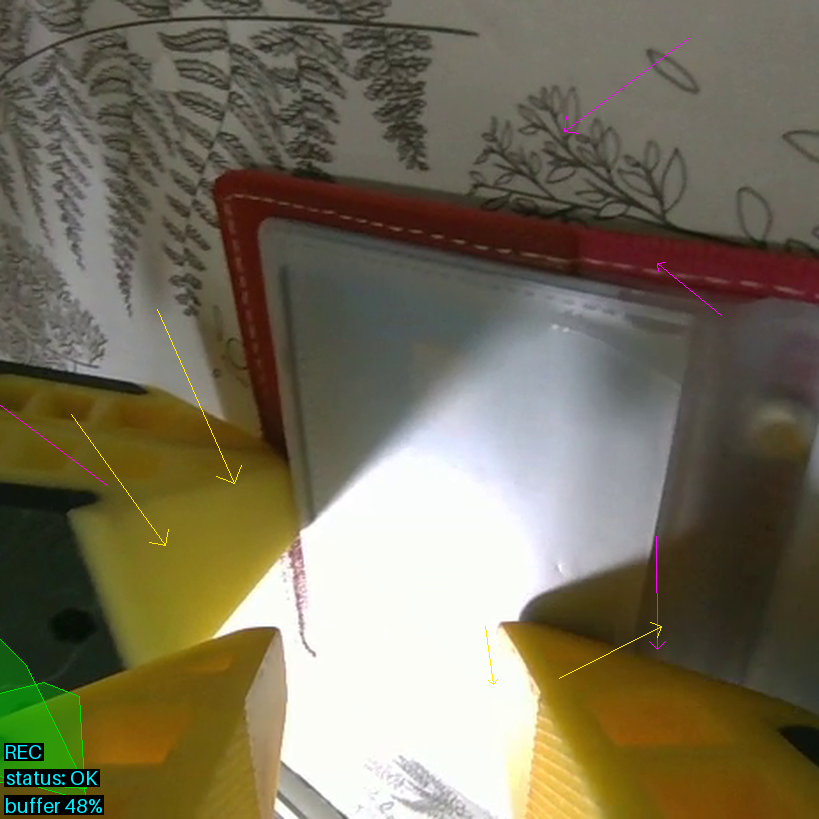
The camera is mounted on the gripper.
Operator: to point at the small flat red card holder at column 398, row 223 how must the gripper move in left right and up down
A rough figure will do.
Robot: 0 cm right, then 5 cm up.
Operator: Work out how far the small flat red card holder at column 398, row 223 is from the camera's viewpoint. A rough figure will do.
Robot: 8 cm.
